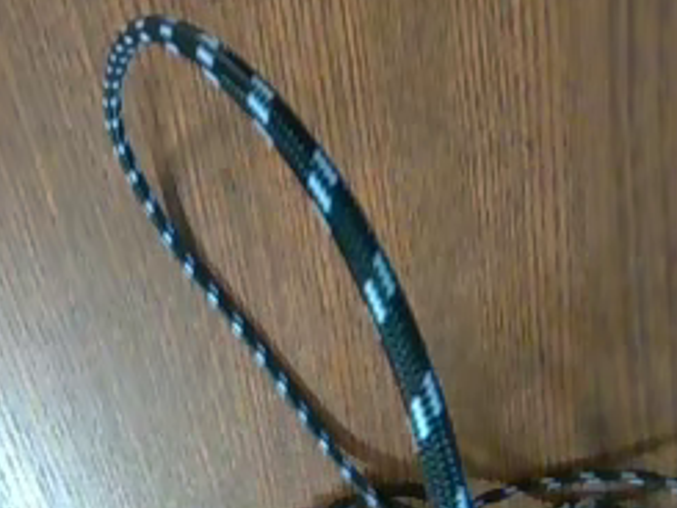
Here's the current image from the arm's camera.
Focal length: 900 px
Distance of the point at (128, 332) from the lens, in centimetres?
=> About 24.0 cm.
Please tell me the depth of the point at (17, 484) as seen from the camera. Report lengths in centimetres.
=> 25.4 cm from the camera.
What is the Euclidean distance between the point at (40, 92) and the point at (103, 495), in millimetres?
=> Around 124 mm, point to point.
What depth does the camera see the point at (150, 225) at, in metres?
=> I'd estimate 0.228 m.
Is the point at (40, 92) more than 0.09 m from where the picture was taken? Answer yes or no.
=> Yes
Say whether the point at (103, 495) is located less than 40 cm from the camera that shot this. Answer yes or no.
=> Yes
